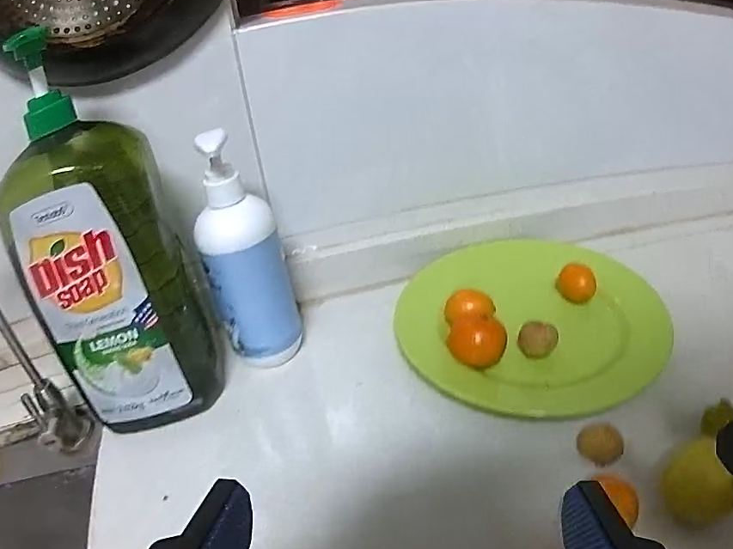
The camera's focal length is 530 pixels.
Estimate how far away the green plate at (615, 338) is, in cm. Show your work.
Real span: about 21.8 cm
Opposite edges: (394, 317), (672, 340)
Span in pixels = sqrt((672 - 394)^2 + (340 - 317)^2) = 279 px
Depth = focal length * real span / span in pixels = 530 * 21.8 / 279 = 41.4 cm
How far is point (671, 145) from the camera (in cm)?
49.4
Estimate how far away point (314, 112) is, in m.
0.384
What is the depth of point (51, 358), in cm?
39.5
